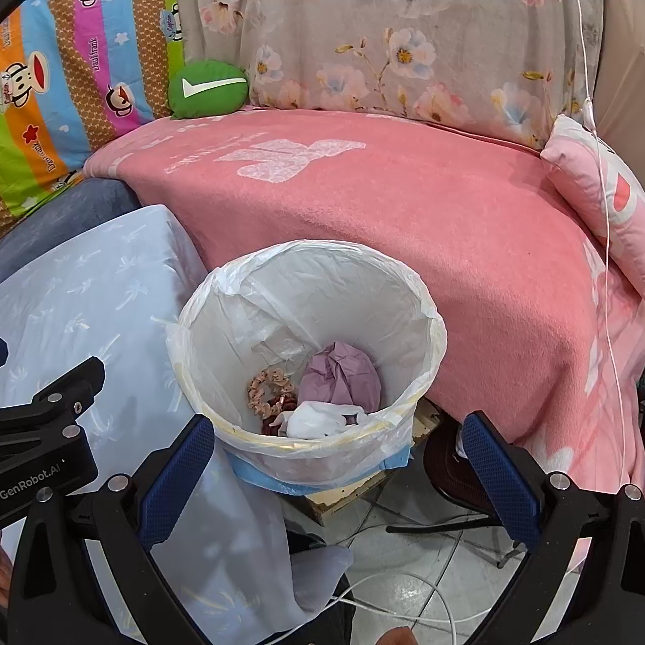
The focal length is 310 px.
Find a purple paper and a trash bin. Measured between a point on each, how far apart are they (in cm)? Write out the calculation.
Purple paper: at (340, 375), depth ~ 41.3 cm
Trash bin: at (271, 307), depth ~ 37.9 cm
Offset across the image ~ 12.4 cm
Depth offset = 41.3 - 37.9 = 3.4 cm
Straight-line distance = sqrt(offset across the image**2 + depth offset**2) = sqrt(12.4**2 + 3.4**2) = 12.9 cm
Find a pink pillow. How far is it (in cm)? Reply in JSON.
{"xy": [569, 155], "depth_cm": 34.0}
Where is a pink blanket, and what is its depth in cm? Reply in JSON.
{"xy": [470, 211], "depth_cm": 37.7}
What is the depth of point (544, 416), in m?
0.307
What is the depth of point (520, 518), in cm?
6.2
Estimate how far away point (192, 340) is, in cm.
26.7
